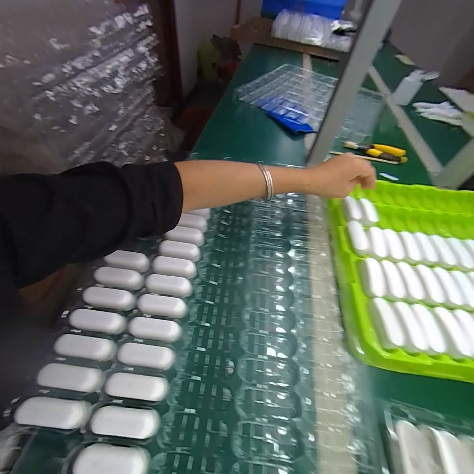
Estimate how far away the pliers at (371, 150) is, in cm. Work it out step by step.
Edge pixels: (343, 143), (406, 157)
Real span across the view ≈ 18.8 cm
Apparent span = √((406 − 343)² + (157 − 143)²) = 65 px
Focal length ≈ 220 px
Depth = focal length × real span / apparent span = 220 × 18.8 / 65 = 63.6 cm
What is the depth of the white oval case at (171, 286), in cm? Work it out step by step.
Edge pixels: (145, 282), (192, 289)
Real span across the view ≈ 7.0 cm
Apparent span = √((192 − 145)² + (289 − 282)²) = 48 px
Depth = focal length × real span / apparent span = 220 × 7.0 / 48 = 32.1 cm
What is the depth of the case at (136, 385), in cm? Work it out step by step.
Edge pixels: (105, 383), (167, 391)
Real span across the view ≈ 7.1 cm
Apparent span = √((167 − 105)² + (391 − 383)²) = 63 px
Depth = focal length × real span / apparent span = 220 × 7.1 / 63 = 24.8 cm
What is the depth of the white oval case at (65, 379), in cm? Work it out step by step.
Edge pixels: (38, 373), (101, 382)
Real span across the view ≈ 7.1 cm
Apparent span = √((101 − 38)² + (382 − 373)²) = 64 px
Depth = focal length × real span / apparent span = 220 × 7.1 / 64 = 24.4 cm
